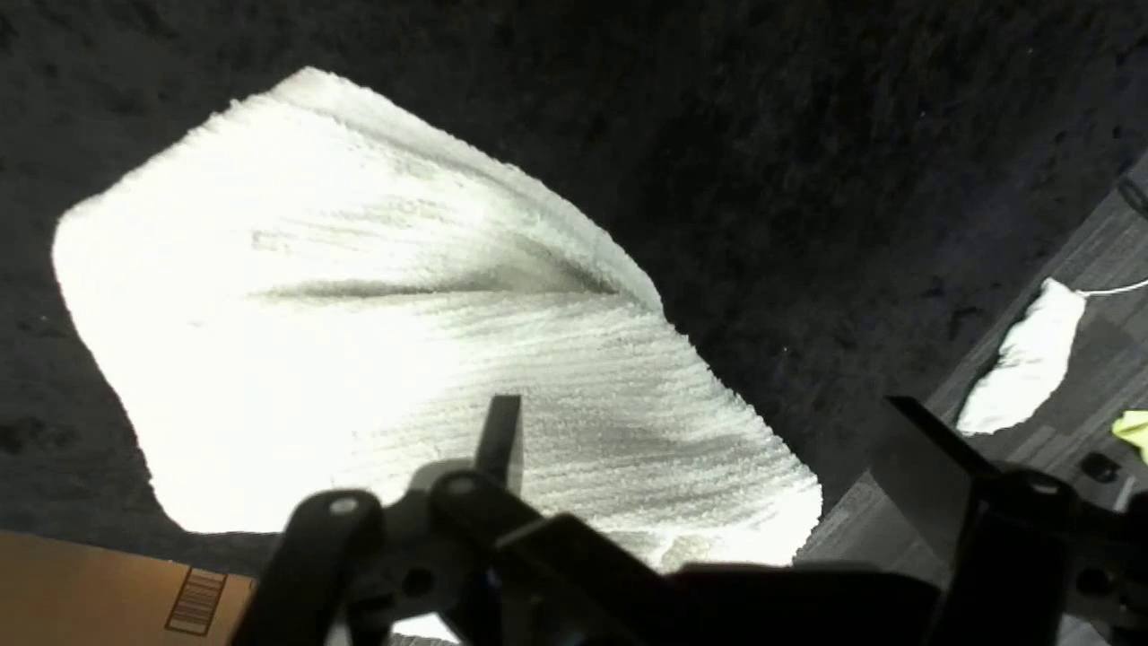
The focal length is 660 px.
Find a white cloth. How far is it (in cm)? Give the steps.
Pixel: (1018, 384)
Edges: (987, 432), (1075, 292)
Apparent span = √((1075 − 987)² + (432 − 292)²) = 165 px
Physical span ≈ 37.2 cm
Distance = focal length × physical span / apparent span = 660 × 37.2 / 165 = 148.8 cm
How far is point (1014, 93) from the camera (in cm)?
22.7
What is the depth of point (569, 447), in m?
0.227
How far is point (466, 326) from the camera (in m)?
0.225
